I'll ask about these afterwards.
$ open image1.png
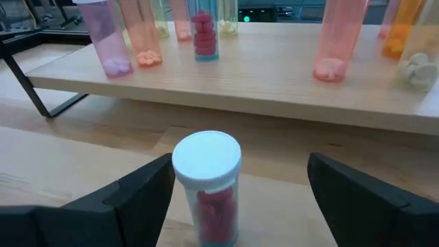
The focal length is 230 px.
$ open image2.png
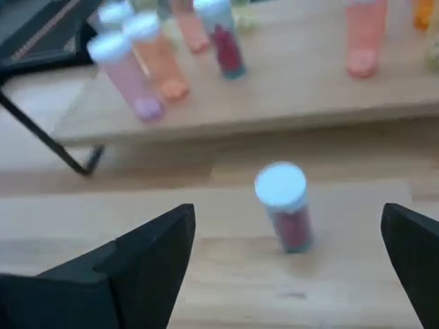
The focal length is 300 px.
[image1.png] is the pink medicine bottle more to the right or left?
Right.
